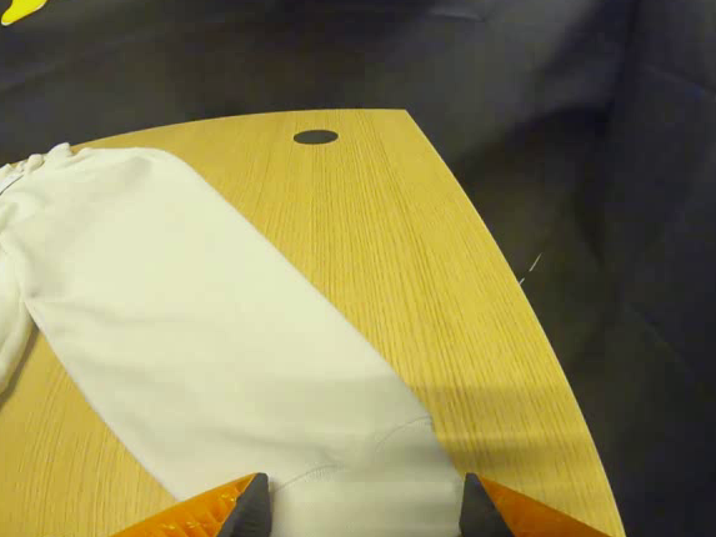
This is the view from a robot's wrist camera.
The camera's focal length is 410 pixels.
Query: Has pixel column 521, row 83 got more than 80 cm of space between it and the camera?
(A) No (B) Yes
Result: A
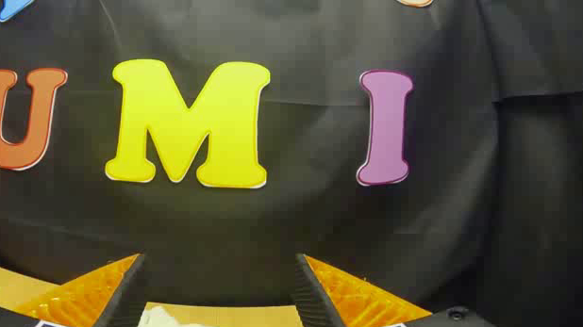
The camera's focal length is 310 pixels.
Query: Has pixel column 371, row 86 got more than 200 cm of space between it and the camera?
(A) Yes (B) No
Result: B
